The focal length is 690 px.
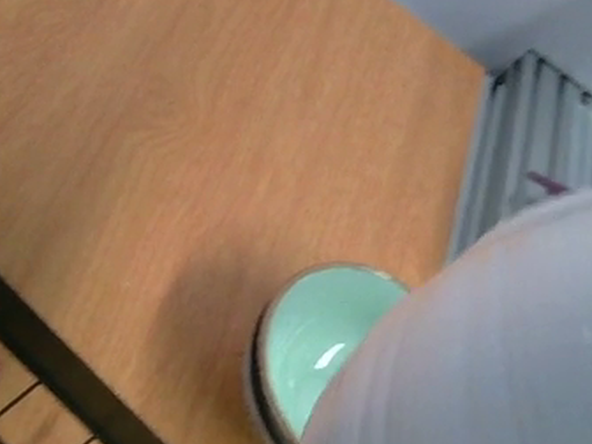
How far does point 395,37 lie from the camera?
1.982ft

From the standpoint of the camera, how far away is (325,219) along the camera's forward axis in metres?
0.469

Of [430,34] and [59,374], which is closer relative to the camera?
[59,374]

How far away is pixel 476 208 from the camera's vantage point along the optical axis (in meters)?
0.555

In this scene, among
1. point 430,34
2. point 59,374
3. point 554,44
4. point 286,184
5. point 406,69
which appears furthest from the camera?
point 554,44

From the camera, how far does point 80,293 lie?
35.6 centimetres

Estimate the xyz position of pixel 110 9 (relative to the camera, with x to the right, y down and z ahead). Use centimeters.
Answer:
(-12.3, -13.9, 45.8)

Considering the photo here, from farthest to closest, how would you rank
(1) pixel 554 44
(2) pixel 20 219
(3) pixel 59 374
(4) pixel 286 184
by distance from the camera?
(1) pixel 554 44
(4) pixel 286 184
(2) pixel 20 219
(3) pixel 59 374

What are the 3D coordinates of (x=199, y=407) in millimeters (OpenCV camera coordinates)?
(-52, 100, 361)

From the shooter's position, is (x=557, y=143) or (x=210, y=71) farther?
(x=557, y=143)

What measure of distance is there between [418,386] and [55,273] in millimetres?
314

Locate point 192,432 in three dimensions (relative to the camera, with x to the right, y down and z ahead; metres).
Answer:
(-0.054, 0.111, 0.353)

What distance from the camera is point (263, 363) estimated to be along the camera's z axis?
0.321 m

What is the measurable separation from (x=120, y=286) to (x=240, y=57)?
206mm

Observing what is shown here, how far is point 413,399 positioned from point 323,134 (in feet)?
1.441

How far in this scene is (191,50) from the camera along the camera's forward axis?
0.478 metres

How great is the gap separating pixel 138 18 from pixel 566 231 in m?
0.432

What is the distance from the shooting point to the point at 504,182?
1.911 ft

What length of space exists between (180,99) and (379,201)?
0.158 metres

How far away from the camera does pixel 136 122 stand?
426 mm

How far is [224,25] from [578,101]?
14.78 inches

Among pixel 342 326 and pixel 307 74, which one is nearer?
pixel 342 326

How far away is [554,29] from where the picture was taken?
2.225 ft
